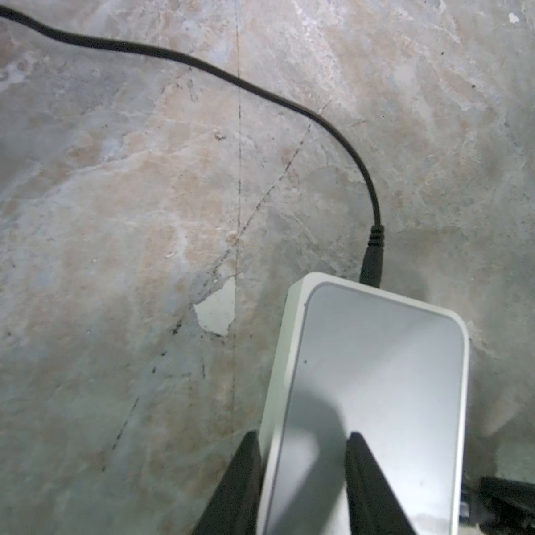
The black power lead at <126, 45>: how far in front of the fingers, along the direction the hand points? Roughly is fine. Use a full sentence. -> The fingertips would draw even with the black power lead at <126, 45> after a forward move of 9cm.
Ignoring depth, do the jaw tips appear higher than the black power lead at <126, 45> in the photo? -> No.
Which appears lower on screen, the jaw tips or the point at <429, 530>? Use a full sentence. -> The point at <429, 530> is lower in the photo.
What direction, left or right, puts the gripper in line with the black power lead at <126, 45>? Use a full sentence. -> The black power lead at <126, 45> is positioned to the gripper's left.
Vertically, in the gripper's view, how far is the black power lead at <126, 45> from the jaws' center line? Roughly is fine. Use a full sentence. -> The gripper's vertical error to the black power lead at <126, 45>, expressed in its own frame, is 11cm up.
